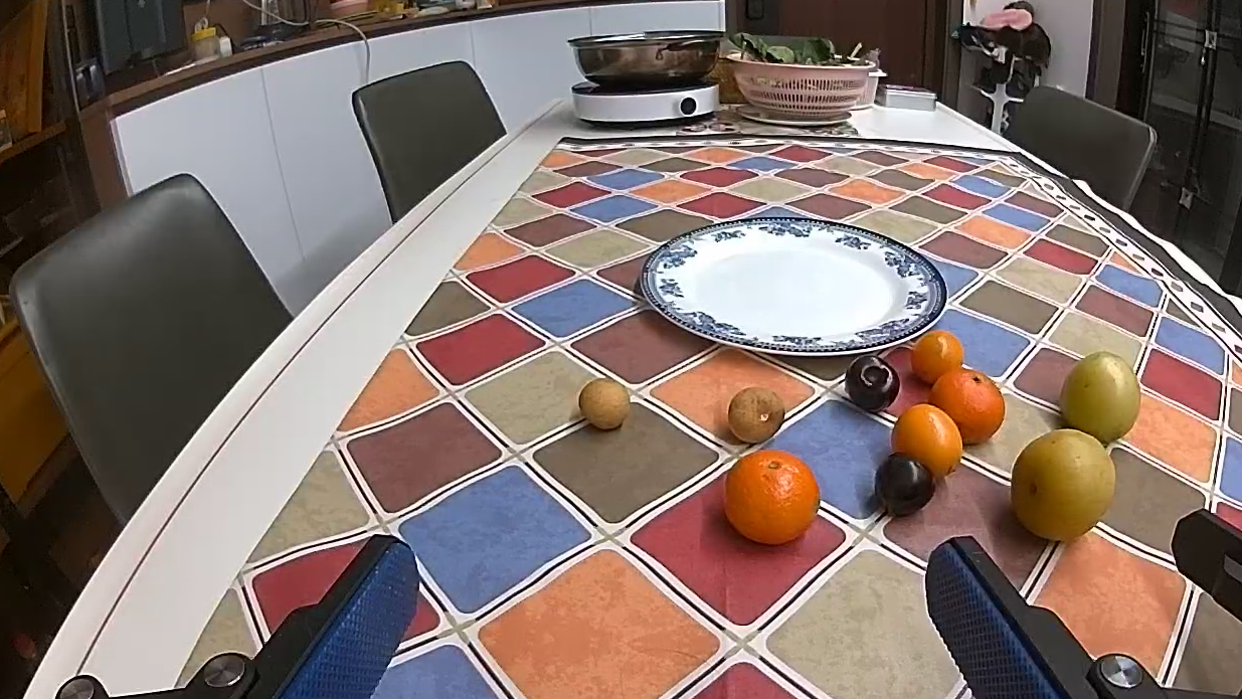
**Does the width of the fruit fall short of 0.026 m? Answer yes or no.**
no

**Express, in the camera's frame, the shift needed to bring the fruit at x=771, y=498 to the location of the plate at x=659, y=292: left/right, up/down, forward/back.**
left by 0.048 m / up by 0.102 m / forward by 0.185 m

